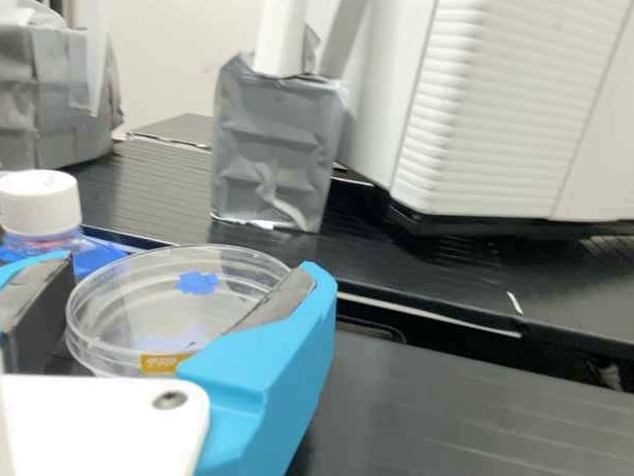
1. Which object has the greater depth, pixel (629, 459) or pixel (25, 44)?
Pixel (25, 44).
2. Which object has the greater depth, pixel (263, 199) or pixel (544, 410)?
Pixel (263, 199).
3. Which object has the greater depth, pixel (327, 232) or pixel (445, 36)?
Pixel (327, 232).
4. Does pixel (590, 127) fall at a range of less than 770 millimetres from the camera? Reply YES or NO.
YES.
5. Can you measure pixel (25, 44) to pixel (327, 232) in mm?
Roughly 267 millimetres.
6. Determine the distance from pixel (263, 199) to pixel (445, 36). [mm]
Roughly 171 millimetres.
